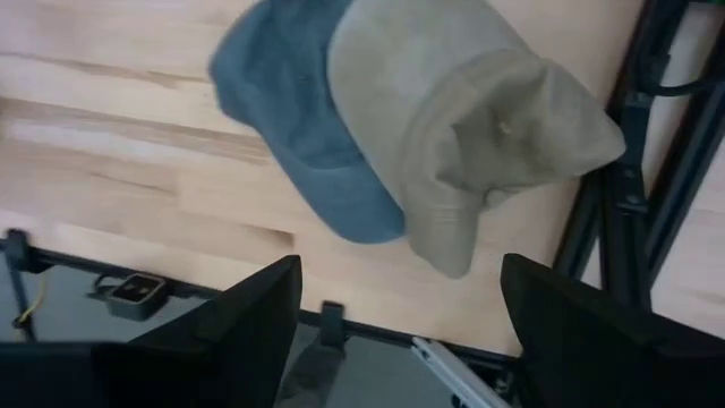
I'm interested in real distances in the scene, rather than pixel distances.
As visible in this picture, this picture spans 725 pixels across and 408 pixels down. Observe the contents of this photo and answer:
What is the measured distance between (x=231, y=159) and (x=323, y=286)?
16.4 centimetres

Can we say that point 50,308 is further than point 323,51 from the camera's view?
Yes

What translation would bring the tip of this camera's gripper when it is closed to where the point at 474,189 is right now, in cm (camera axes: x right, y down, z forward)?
(6.7, -3.1, 14.7)

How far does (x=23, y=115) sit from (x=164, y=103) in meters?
0.179

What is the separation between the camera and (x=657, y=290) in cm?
32.3

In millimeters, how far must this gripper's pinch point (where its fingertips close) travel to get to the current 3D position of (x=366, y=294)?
291

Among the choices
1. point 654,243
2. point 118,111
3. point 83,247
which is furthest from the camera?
point 83,247

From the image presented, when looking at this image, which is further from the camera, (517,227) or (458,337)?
(458,337)

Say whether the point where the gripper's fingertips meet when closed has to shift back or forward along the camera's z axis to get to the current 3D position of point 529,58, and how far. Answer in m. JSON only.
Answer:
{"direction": "forward", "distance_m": 0.113}

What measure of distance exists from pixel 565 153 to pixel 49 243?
0.580 m

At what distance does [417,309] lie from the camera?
1.264 feet

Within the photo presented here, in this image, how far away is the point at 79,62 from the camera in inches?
14.22

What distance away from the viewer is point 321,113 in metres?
0.293

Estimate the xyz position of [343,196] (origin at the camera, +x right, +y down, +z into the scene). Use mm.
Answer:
(-17, -9, 313)

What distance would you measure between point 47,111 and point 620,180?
1.791ft

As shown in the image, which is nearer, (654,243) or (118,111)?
(654,243)

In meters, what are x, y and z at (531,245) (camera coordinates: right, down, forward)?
(0.155, 0.035, 0.337)

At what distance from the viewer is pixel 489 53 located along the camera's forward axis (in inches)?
8.88

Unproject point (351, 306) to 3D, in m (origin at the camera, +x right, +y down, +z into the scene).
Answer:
(-0.013, 0.108, 0.399)

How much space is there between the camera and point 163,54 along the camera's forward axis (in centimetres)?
34.1

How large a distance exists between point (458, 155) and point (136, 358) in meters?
0.222

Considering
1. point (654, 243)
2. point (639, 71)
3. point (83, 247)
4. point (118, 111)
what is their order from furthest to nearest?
point (83, 247), point (118, 111), point (654, 243), point (639, 71)

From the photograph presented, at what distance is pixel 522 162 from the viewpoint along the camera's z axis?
270mm

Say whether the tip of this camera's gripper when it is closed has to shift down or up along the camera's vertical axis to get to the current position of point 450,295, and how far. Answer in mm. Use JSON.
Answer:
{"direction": "down", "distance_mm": 71}

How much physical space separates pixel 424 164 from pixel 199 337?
0.666 ft

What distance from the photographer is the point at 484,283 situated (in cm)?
36.0

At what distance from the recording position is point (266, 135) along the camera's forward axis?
30.4 cm
